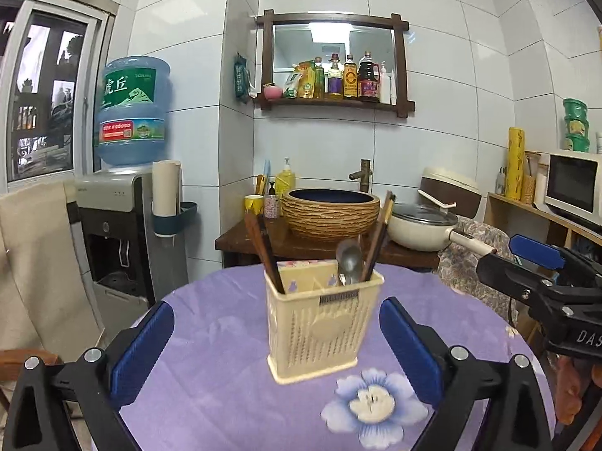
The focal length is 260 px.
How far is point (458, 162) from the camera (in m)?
1.04
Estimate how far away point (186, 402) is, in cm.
26.1
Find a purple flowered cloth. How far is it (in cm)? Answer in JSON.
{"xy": [211, 418], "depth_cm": 24.4}
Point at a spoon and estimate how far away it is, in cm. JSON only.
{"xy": [348, 252], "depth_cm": 33.4}
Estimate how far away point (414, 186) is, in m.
1.12
